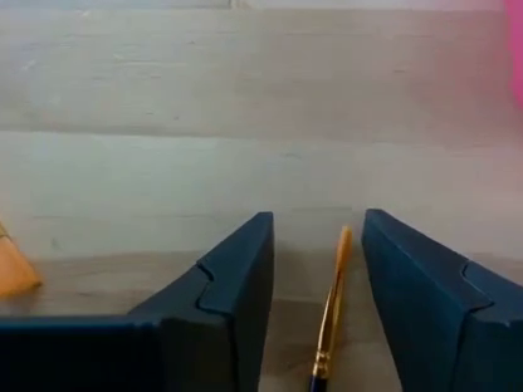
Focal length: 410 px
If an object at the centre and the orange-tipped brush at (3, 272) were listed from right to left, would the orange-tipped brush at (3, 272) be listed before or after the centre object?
after
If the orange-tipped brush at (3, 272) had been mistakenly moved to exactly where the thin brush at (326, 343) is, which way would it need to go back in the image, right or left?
left
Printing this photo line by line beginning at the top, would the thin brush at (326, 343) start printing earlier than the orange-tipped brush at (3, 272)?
no
